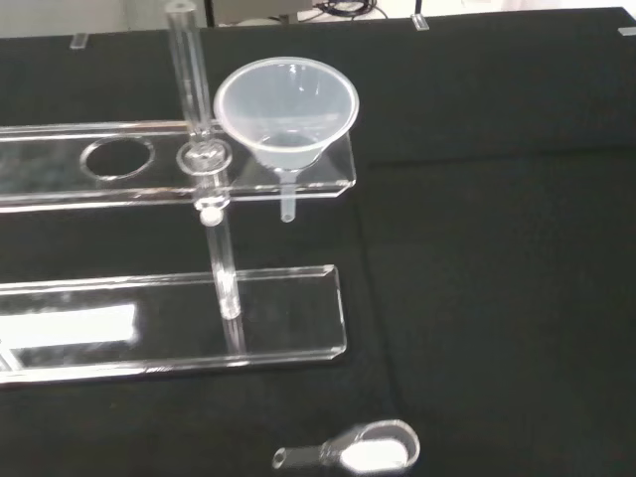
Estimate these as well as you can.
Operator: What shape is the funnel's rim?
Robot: Round
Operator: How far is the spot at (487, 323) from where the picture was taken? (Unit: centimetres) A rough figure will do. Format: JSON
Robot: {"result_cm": 54}
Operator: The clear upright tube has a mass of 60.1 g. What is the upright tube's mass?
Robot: 60.1 g
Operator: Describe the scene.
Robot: A clear stand with two levels sits on a black surface, holding a translucent plastic funnel and an upright clear tube. A small clear scoop-like piece with a narrow neck lies in front of it. Some dark cables are visible at the top edge.
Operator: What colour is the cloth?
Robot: Black
